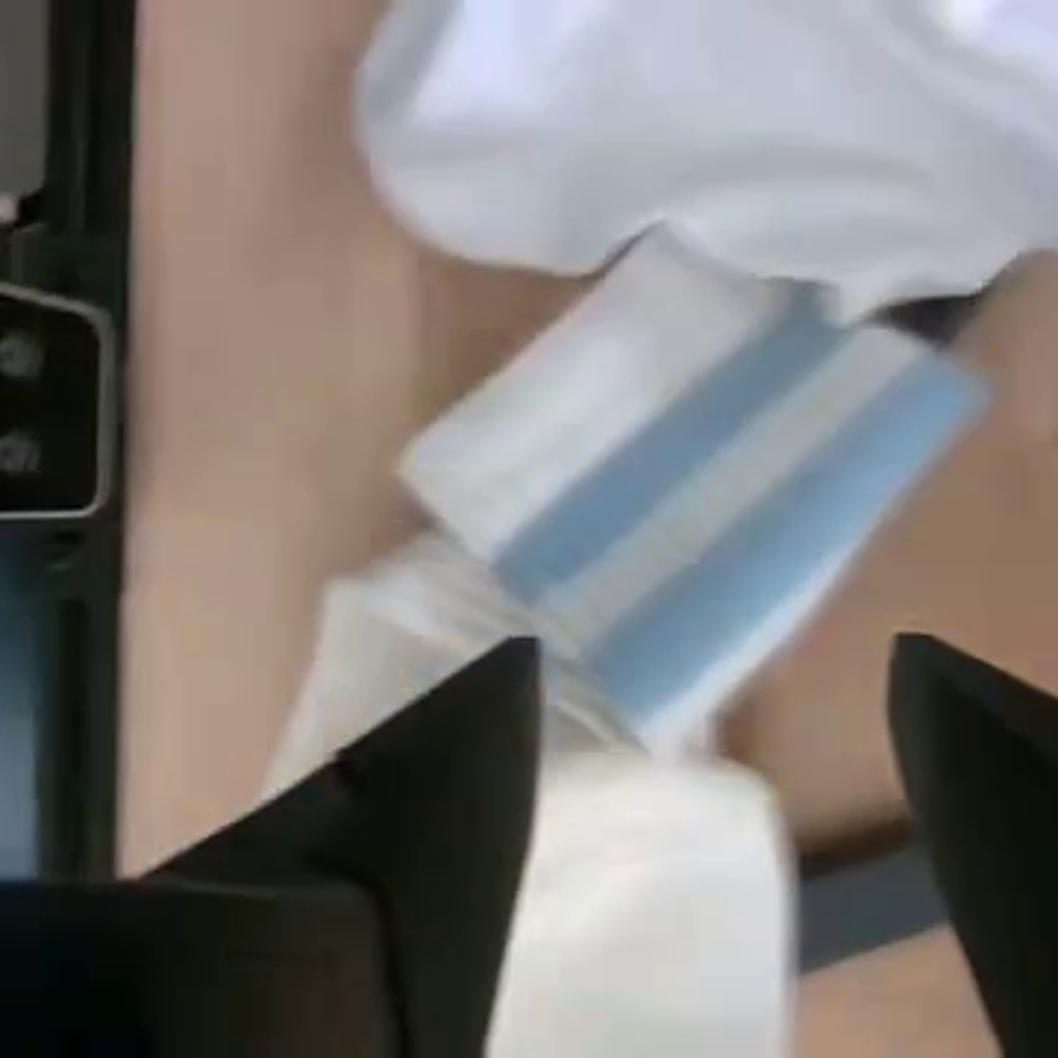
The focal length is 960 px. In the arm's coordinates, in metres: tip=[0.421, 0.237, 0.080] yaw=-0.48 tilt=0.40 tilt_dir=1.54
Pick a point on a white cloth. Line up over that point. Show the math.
White cloth: pixel (871, 145)
Going straight down, the gripper lands at: (764, 650)
Error right in the picture ≈ 0.016 m
Error up in the picture ≈ 0.085 m
Picture right, in the arm's axes = (cos(yaw), sin(yaw)) = (cos(-0.48), sin(-0.48)) = (0.887, -0.462)
Picture up, in the arm's axes = (-sin(yaw), cos(yaw)) = (0.462, 0.887)
Move = error right × picture right + error up × picture up = 0.016 × (0.887, -0.462) + 0.085 × (0.462, 0.887) = (0.053, 0.068) m
Goal = tip + move = (0.421, 0.237) + (0.053, 0.068) = (0.474, 0.305) m
Length of the move = √(0.053² + 0.068²) = 0.086 m
Lined up already (within 0.02 m)? 0.086 ≥ 0.02, so no
